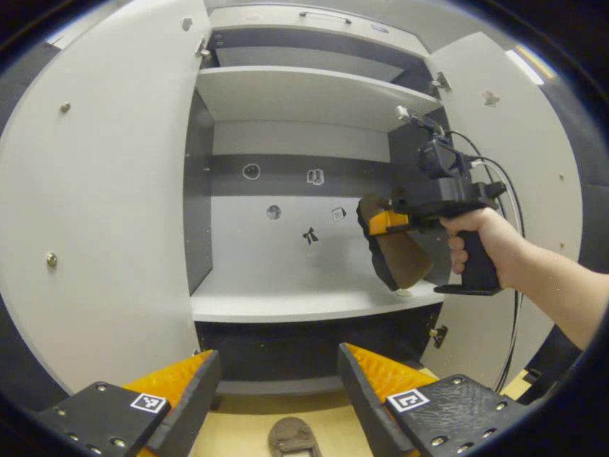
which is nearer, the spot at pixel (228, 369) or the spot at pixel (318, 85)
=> spot at pixel (318, 85)
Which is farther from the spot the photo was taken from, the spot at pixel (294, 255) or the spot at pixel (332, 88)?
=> spot at pixel (294, 255)
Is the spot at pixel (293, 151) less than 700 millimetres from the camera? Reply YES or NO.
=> YES
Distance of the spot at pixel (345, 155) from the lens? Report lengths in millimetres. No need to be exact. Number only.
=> 536
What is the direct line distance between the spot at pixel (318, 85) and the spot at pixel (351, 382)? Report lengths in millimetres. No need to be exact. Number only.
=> 468
